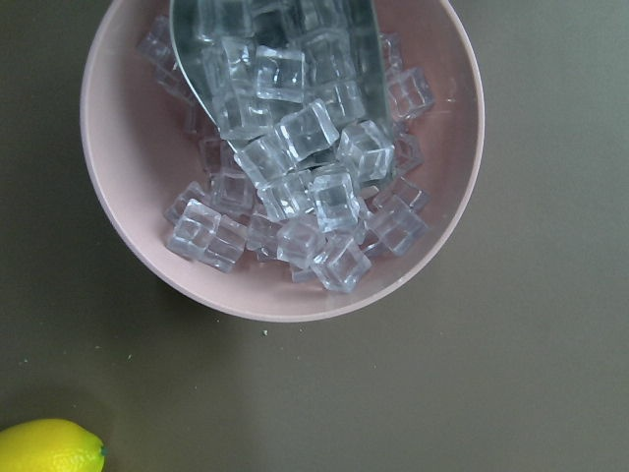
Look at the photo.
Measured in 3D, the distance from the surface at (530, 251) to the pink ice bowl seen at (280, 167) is 0.207 m.
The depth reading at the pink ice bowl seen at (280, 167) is 0.240 m.
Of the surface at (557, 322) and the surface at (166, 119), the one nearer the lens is the surface at (166, 119).
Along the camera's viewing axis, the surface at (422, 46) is 0.259 m out.
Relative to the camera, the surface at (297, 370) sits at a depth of 0.334 m.
